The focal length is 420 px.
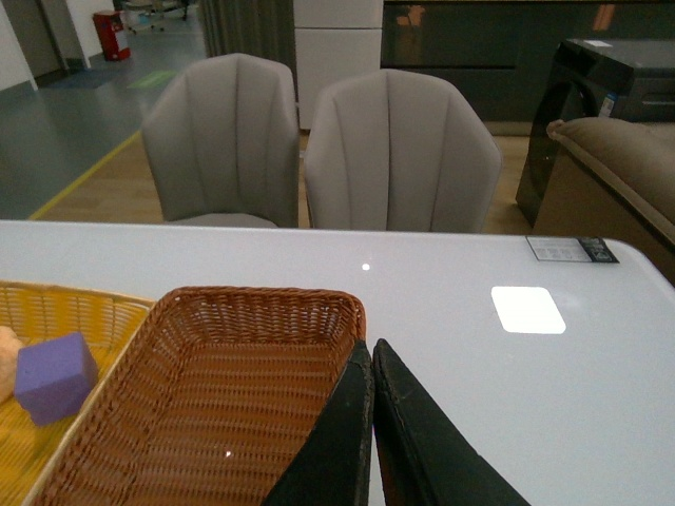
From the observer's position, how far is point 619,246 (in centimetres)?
74.3

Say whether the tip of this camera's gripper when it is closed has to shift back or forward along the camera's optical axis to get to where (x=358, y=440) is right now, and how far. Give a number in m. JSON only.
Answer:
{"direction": "back", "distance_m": 0.034}

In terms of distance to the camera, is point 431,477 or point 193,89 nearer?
point 431,477

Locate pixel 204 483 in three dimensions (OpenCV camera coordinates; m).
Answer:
(-0.120, 0.203, 0.375)

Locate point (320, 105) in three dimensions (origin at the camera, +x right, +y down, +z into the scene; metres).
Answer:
(-0.040, -0.344, 0.948)

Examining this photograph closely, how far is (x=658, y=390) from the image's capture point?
489 millimetres

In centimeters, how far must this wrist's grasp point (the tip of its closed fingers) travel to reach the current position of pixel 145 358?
41.3

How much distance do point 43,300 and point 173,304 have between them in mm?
168

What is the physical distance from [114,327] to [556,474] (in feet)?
1.689

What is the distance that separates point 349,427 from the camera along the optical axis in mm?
70

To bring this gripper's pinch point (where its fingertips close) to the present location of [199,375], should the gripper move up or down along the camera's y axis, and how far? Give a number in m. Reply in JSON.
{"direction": "down", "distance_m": 0.111}

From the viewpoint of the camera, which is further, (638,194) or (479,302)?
(638,194)

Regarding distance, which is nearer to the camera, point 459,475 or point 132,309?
point 459,475

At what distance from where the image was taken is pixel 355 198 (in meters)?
1.027

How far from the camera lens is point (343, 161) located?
0.984 meters

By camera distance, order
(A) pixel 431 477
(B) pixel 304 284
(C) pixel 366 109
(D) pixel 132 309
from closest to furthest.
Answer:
(A) pixel 431 477 → (D) pixel 132 309 → (B) pixel 304 284 → (C) pixel 366 109

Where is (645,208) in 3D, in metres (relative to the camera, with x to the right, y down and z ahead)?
(0.776, -0.126, 1.048)

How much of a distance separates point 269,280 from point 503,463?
1.293 feet

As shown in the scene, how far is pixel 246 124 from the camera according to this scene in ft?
3.656

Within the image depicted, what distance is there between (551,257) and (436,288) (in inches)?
9.01

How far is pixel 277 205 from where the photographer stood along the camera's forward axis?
3.900 feet

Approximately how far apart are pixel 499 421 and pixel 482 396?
0.032 m

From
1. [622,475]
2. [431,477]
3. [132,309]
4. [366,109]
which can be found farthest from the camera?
[366,109]

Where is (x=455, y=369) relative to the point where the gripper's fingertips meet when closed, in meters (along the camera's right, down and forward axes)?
(0.133, 0.112, 0.404)

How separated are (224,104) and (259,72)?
0.433 feet

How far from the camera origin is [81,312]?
514 millimetres

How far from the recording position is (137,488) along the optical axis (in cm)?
37.1
